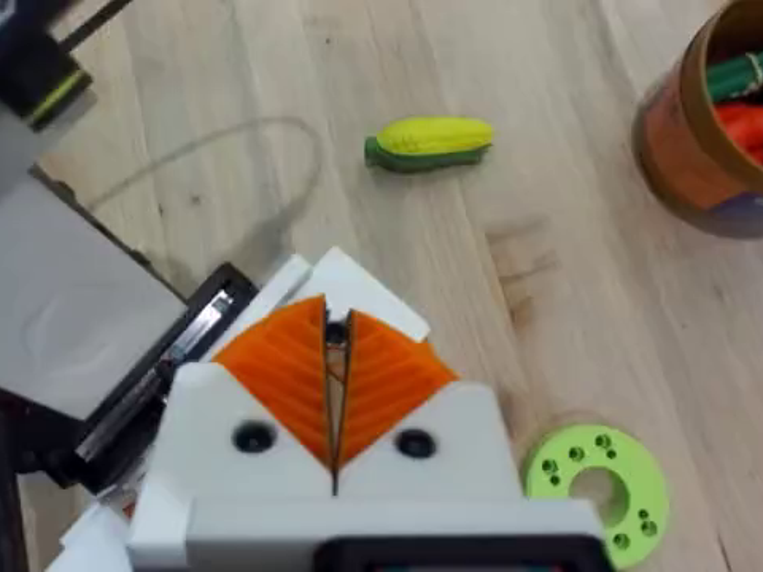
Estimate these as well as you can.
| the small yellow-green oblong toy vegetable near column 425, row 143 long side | 8.8 centimetres |
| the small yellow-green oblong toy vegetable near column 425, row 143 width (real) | 3.5 centimetres |
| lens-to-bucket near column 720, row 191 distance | 36.3 centimetres |
